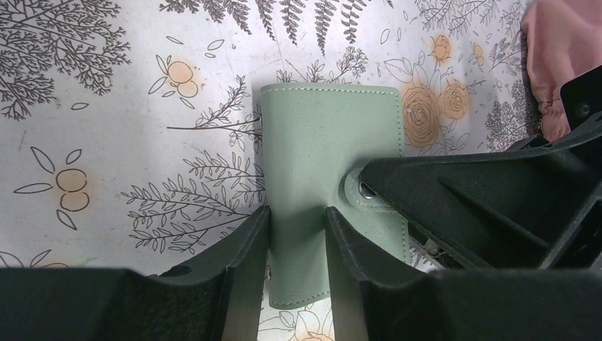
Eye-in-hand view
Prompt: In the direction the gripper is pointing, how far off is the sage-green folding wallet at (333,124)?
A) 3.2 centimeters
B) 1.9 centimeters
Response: A) 3.2 centimeters

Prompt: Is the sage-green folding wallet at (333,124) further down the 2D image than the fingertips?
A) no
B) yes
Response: A) no

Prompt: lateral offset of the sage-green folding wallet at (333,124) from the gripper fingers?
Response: right 1.7 centimeters

